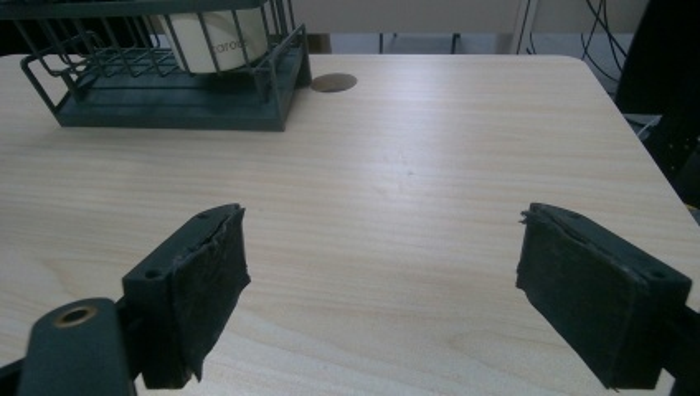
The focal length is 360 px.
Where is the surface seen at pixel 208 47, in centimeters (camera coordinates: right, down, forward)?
(-10.6, -11.5, 27.0)

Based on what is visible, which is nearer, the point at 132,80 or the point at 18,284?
the point at 18,284

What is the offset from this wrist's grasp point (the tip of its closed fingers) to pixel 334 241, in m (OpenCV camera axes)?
(-0.017, 0.016, 0.096)

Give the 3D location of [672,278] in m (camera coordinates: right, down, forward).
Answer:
(0.056, 0.014, 0.062)

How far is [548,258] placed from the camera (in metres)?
0.085

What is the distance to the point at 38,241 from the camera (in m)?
0.223

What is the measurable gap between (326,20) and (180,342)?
168.4cm

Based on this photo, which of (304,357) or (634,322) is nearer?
(634,322)

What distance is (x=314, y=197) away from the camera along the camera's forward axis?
240 mm

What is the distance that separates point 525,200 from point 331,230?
124mm

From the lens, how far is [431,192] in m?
0.237

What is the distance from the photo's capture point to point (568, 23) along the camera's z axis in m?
1.349

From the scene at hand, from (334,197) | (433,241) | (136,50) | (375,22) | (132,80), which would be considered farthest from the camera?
(375,22)

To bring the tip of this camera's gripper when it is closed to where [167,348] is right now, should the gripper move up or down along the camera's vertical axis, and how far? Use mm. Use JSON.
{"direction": "down", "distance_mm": 19}

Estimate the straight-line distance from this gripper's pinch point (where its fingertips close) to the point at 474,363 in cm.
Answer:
8.4

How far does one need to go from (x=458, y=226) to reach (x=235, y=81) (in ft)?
0.766

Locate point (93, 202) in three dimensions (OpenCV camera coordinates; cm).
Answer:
(-18.0, 0.2, 25.0)

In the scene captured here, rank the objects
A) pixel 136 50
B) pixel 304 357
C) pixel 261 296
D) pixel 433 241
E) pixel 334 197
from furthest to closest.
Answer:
1. pixel 136 50
2. pixel 334 197
3. pixel 433 241
4. pixel 261 296
5. pixel 304 357

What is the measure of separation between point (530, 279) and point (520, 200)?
149 millimetres

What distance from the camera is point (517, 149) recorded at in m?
0.268

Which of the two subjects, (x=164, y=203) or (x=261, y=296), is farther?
(x=164, y=203)

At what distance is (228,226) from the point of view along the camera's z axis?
0.084 meters

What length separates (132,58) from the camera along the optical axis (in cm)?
36.1

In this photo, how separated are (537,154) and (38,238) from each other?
342 millimetres

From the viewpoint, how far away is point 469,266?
0.620 ft

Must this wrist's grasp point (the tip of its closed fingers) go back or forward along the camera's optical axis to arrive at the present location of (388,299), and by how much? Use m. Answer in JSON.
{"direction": "forward", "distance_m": 0.065}

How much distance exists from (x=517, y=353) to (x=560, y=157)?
0.539 feet
